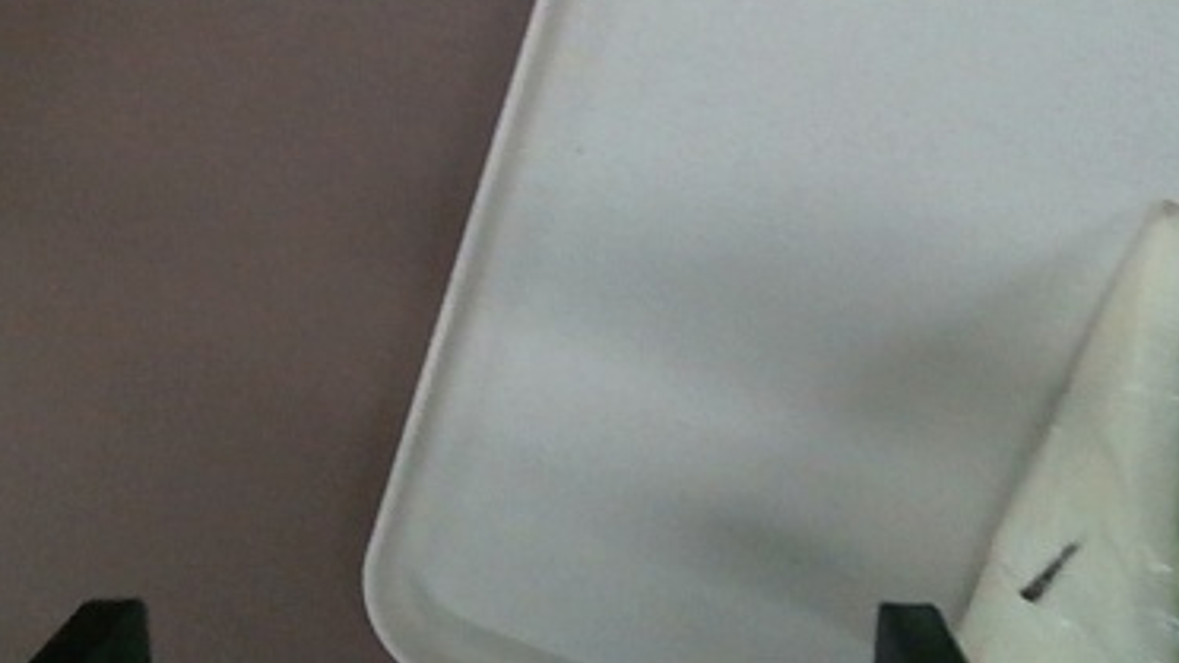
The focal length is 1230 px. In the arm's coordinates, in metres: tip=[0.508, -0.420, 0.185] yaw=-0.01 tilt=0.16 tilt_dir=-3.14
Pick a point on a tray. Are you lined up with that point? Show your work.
Tray: pixel (854, 99)
Where the gripper would land: (672, 306)
Error right in the picture: about 0.048 m
Error up in the picture: about 0.056 m
Picture right, in the arm's axes = (cos(yaw), sin(yaw)) = (cos(-0.01), sin(-0.01)) = (1.000, -0.010)
Picture up, in the arm's axes = (-sin(yaw), cos(yaw)) = (0.010, 1.000)
Move = error right * picture right + error up * picture up = 0.048 * (1.000, -0.010) + 0.056 * (0.010, 1.000) = (0.049, 0.056) m
Target = tip + move = (0.508, -0.420) + (0.049, 0.056) = (0.557, -0.364) m
Length of the move = sqrt(0.049^2 + 0.056^2) = 0.074 m
Lined up (within 0.02 m)? 0.074 >= 0.02, so no
